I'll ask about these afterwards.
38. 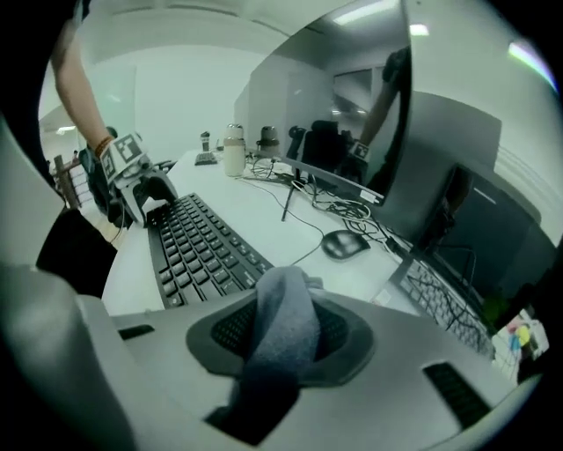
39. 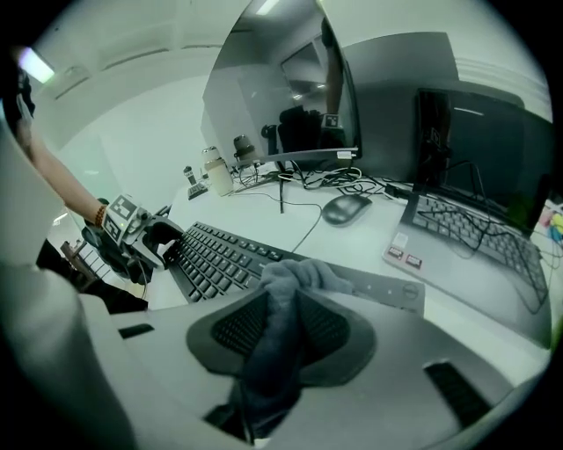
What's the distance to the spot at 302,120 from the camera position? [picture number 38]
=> 0.251 m.
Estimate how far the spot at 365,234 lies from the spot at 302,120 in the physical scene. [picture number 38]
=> 0.299 m.
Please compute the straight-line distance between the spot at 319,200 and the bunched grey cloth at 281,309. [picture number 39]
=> 0.260 m.
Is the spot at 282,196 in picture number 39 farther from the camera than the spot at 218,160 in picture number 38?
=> No.
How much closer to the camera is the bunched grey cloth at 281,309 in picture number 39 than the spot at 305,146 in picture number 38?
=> 0.173 m.
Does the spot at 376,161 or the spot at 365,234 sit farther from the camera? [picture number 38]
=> The spot at 365,234.
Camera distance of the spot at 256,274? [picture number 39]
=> 0.148 m.
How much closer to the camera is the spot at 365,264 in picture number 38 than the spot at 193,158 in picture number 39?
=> 1.630 m.
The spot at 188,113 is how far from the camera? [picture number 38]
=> 1.403 m.
